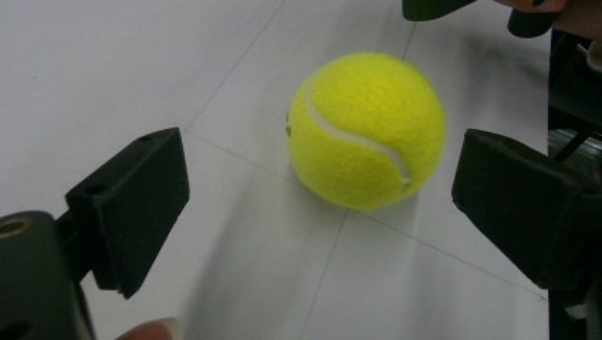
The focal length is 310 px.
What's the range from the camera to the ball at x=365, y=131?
107 millimeters

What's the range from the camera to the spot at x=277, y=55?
196 millimeters

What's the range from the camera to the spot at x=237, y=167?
155 millimeters

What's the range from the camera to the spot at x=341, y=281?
138 millimeters

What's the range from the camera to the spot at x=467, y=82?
218 millimeters

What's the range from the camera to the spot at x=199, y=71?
179 millimeters

